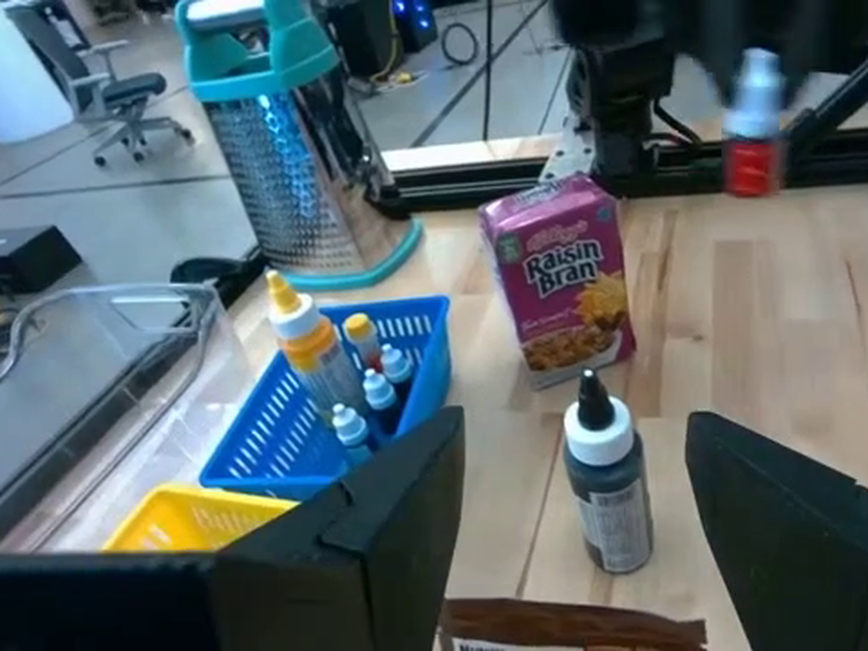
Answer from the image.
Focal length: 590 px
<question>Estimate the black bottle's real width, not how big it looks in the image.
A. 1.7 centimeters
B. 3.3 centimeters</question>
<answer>B</answer>
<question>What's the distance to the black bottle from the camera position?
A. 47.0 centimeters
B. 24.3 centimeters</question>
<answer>B</answer>
